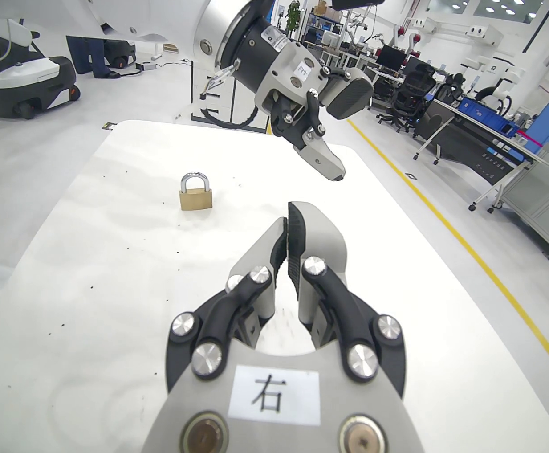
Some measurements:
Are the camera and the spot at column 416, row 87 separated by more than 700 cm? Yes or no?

No.

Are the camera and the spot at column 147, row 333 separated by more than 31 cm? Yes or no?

No.

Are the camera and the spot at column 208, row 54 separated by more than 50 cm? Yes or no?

No.

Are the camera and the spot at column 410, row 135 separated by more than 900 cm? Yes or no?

No.

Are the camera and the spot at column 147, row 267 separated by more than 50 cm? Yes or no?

No.

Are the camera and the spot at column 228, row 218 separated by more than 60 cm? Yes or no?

No.

